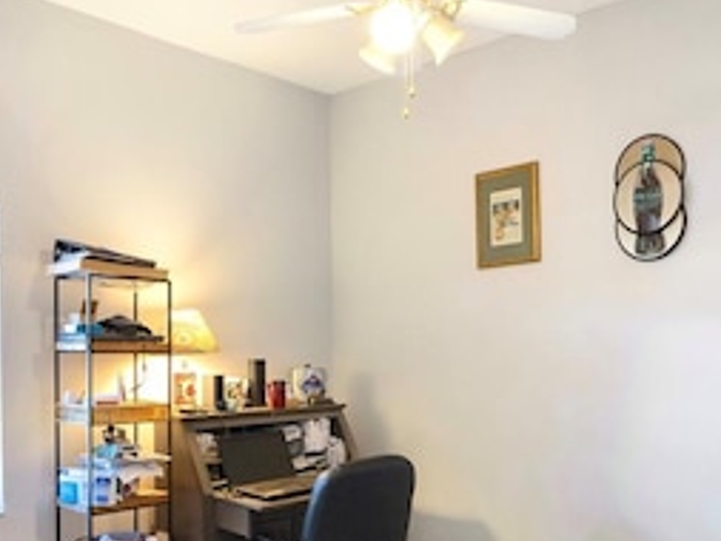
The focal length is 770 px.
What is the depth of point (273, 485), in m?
3.44
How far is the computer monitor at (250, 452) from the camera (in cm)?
360.0
